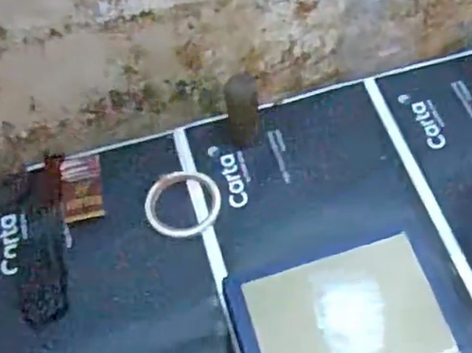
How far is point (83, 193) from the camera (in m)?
0.807
